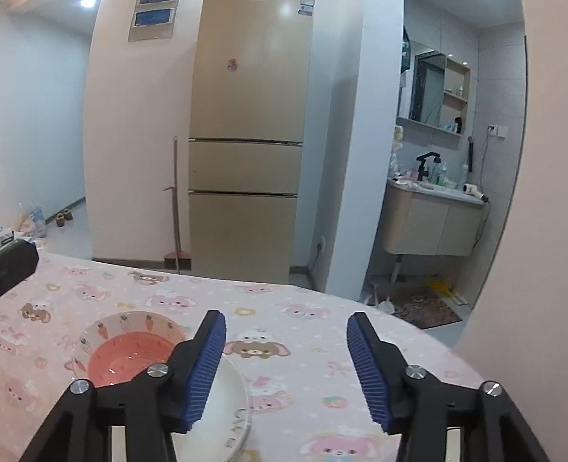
**Question:** What depth does the camera see the tall beige three-door refrigerator @ (251, 123) at? [centimeters]
**Answer:** Roughly 117.3 centimetres.

**Question:** Estimate the camera's range to point (153, 84). [centimeters]
**Answer:** About 145.2 centimetres.

**Question:** Depth reading at point (175, 387)? [centimeters]
**Answer:** Estimated at 6.9 centimetres.

**Question:** Estimate how far from the lens point (510, 166) is. [centimeters]
**Answer:** 142.1 centimetres from the camera.

**Question:** What distance is point (166, 51) from the camera at? [centimeters]
**Answer:** The depth is 138.2 centimetres.

**Question:** How far from the camera would you say point (390, 353) is? [centimeters]
**Answer:** Estimated at 8.4 centimetres.

**Question:** What depth does the camera see point (93, 329) at? [centimeters]
**Answer:** Roughly 22.8 centimetres from the viewpoint.

